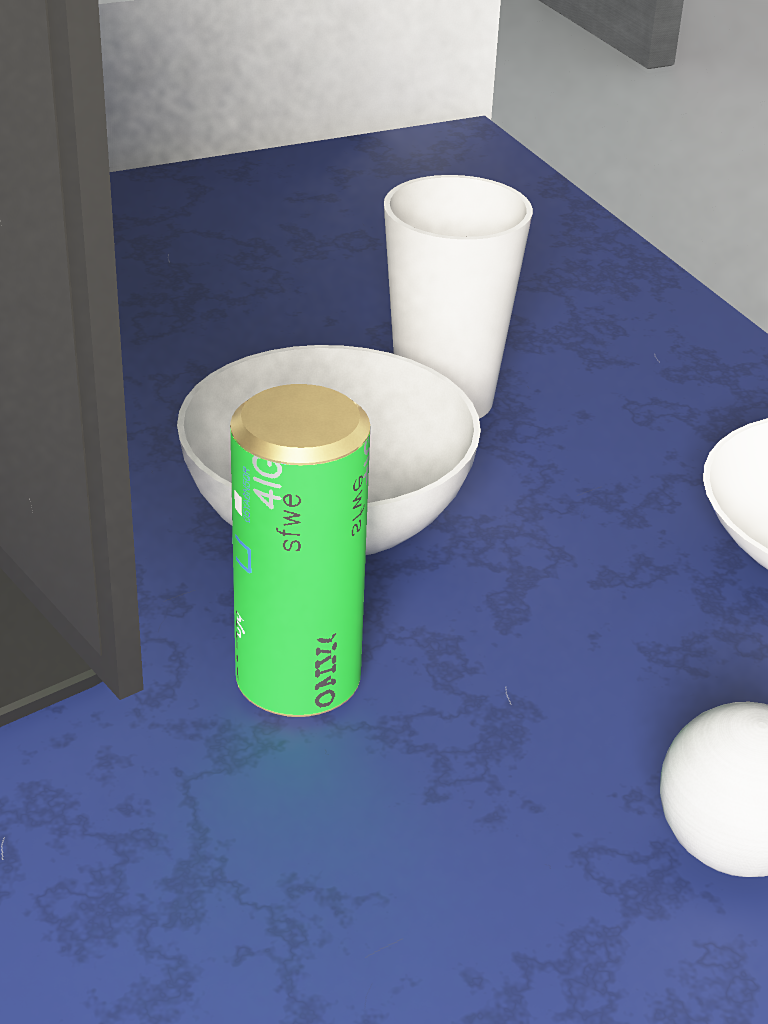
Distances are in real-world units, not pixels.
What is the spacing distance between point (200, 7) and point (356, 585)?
0.575 m

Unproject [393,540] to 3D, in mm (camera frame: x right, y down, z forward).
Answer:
(4, 13, 731)

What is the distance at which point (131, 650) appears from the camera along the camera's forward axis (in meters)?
0.468

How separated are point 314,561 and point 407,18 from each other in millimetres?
643

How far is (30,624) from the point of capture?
0.700 m

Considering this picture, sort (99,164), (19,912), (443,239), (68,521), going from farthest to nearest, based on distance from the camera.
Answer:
(443,239) > (19,912) > (68,521) > (99,164)

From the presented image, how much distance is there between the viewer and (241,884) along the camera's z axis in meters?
0.600

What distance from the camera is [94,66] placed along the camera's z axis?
368mm

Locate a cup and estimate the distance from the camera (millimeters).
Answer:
[455, 275], 798 millimeters

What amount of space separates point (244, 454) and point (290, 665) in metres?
0.097

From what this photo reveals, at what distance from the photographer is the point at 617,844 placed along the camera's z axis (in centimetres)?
62.3

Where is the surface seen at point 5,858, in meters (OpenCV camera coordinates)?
(-0.141, 0.129, 0.605)

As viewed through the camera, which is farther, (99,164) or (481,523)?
(481,523)

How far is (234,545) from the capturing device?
63.9 cm

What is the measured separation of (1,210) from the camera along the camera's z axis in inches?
16.64

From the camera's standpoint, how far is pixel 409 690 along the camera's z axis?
0.689m

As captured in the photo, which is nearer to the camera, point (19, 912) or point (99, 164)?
point (99, 164)

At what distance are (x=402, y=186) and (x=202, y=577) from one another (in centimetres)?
23.3
